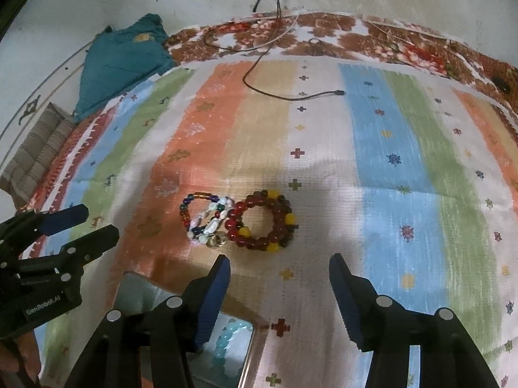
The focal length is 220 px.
Q: In the image, should the teal cloth at (x=121, y=59) move up or down to reach the beaded jewelry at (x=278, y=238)?
[a] down [b] up
A: a
Q: Would a robot that picked up the beaded jewelry and carried it to the teal cloth at (x=121, y=59) need to move it farther from the camera or closer to the camera?
[a] closer [b] farther
A: b
Q: I'm trying to figure out the layout here. Is the teal cloth at (x=121, y=59) on the left or the right of the beaded jewelry in the photo?
[a] right [b] left
A: b
Q: Would a finger opening of 170 mm be wide enough for the beaded jewelry?
[a] Yes [b] No
A: a
